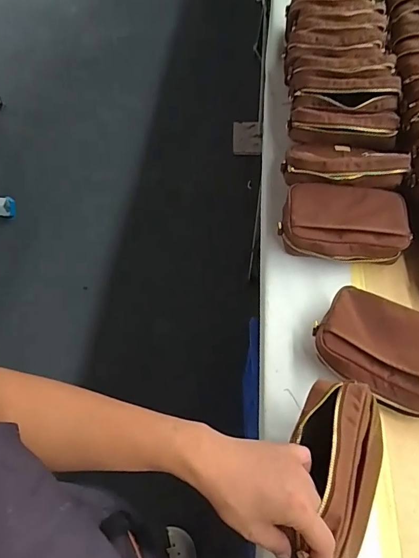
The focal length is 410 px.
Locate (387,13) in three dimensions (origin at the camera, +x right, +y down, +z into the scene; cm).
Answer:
(35.0, -52.1, 84.6)

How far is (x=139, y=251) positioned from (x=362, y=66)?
1181 millimetres

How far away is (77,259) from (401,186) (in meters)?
1.39

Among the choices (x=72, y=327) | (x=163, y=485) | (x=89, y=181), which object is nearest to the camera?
(x=163, y=485)

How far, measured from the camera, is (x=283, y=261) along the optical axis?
0.69 m

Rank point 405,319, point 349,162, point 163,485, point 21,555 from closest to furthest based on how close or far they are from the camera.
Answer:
point 21,555
point 405,319
point 349,162
point 163,485

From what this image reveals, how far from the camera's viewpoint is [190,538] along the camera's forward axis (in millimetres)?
1090

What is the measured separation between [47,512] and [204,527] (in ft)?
3.29

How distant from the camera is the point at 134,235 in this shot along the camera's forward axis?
173.9 centimetres

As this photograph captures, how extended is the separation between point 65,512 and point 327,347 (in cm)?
37.5

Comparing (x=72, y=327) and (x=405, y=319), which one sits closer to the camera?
(x=405, y=319)

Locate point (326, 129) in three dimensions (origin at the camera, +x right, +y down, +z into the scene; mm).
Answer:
(197, -251, 715)

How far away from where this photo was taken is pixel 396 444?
51.5cm

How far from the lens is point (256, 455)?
36.3cm

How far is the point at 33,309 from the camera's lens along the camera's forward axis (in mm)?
1796

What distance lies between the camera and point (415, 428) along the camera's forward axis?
0.53m

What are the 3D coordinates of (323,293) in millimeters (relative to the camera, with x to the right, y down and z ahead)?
(173, 23, 637)

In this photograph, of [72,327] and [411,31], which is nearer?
[411,31]

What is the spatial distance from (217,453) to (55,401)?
15.0cm

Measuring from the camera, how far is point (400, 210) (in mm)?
645

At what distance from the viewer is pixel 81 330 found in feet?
6.17

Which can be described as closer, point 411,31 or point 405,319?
point 405,319

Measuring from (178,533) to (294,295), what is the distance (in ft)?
2.71
